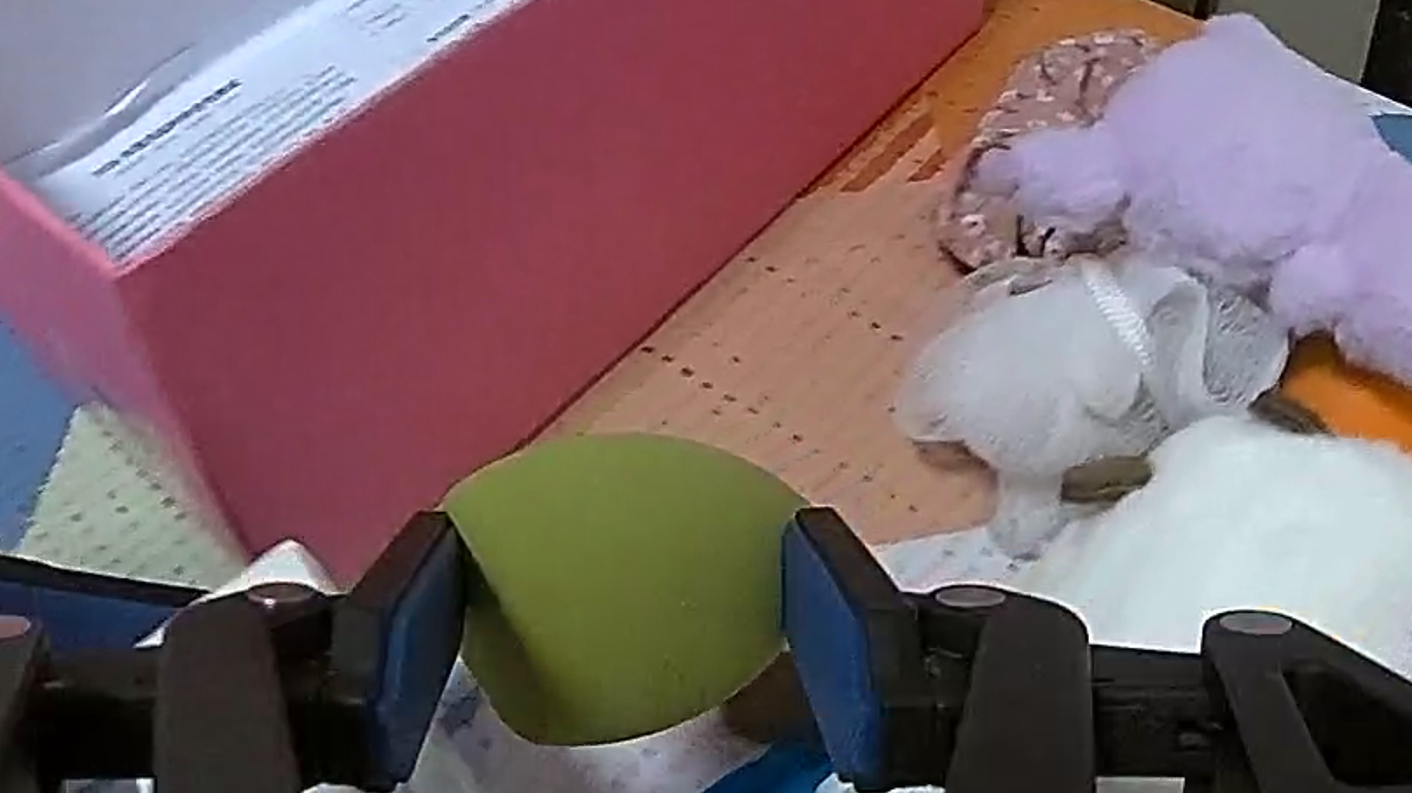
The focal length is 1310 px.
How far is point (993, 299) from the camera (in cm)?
26.3
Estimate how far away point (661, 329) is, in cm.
32.4
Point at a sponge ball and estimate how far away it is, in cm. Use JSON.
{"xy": [616, 589], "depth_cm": 14.0}
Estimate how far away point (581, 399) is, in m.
0.310
